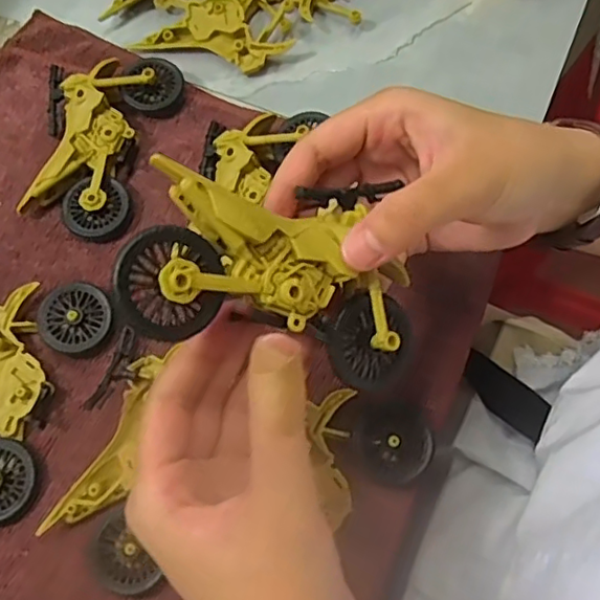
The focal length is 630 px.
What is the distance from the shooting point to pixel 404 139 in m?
0.247

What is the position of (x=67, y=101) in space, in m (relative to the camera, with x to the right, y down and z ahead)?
(-0.136, -0.116, 0.356)

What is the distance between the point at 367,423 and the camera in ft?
0.981

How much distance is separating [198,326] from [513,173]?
5.01 inches

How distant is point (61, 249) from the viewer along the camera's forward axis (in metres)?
0.337

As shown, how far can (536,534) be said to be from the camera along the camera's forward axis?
0.802ft

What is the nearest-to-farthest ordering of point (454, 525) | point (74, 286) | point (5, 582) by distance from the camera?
1. point (5, 582)
2. point (74, 286)
3. point (454, 525)

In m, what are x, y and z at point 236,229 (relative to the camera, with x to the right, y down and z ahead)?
(-0.022, -0.024, 0.213)

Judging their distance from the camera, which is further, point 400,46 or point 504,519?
point 400,46

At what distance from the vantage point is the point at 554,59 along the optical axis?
1.267ft

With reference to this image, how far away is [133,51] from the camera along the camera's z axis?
38.9cm

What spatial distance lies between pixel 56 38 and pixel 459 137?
285 mm

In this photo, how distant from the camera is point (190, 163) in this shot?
0.359m

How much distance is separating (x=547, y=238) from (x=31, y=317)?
254 millimetres

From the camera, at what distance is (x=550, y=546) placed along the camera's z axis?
0.232m

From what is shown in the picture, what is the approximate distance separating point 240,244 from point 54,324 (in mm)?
150

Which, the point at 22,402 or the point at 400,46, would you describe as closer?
the point at 22,402

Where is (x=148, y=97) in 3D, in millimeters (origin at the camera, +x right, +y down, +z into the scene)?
(-91, -121, 366)

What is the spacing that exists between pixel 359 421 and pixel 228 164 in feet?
0.489

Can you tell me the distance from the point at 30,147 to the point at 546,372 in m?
0.321

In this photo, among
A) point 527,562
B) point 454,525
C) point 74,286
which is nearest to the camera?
point 527,562

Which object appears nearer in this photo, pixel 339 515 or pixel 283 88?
pixel 339 515

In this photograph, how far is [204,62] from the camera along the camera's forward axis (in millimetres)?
385
